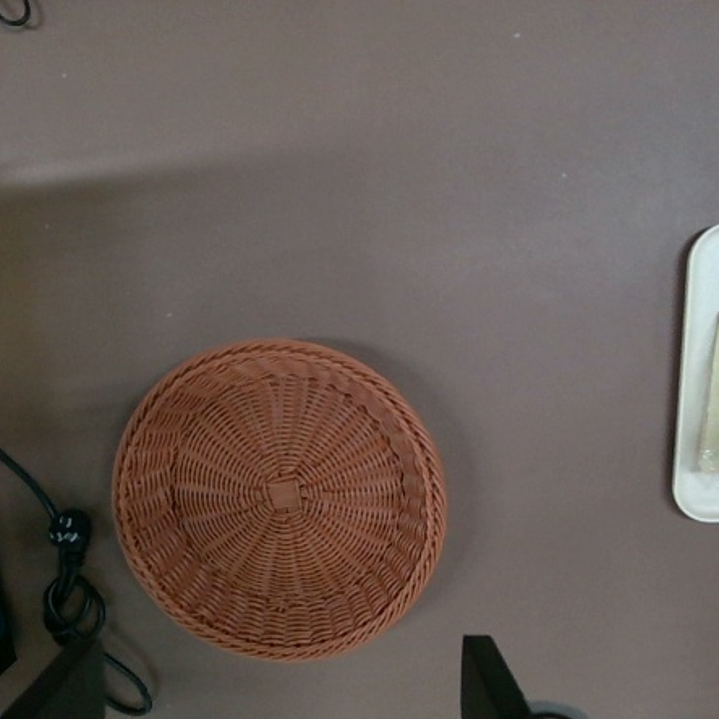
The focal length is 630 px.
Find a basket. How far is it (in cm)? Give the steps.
Position in the image: (279, 497)
Edge pixels: (114, 500), (444, 500)
Apparent span = 444 - 114 = 330 px
Real span ~ 29.0 cm
Distance = focal length * real span / apparent span = 630 * 29.0 / 330 = 55.4 cm
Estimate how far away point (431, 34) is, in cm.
52.4
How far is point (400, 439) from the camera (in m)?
0.546
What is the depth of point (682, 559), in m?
0.587
